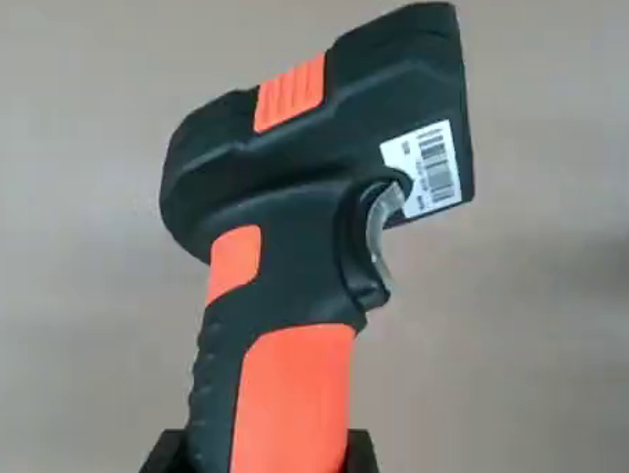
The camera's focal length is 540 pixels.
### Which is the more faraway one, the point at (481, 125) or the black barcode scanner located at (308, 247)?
The point at (481, 125)

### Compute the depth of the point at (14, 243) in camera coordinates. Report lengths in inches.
19.8 inches

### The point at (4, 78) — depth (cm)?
51.3 centimetres

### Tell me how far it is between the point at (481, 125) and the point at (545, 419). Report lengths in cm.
24.1 centimetres

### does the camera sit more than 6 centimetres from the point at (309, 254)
Yes

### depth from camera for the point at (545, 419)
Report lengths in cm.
42.3 centimetres

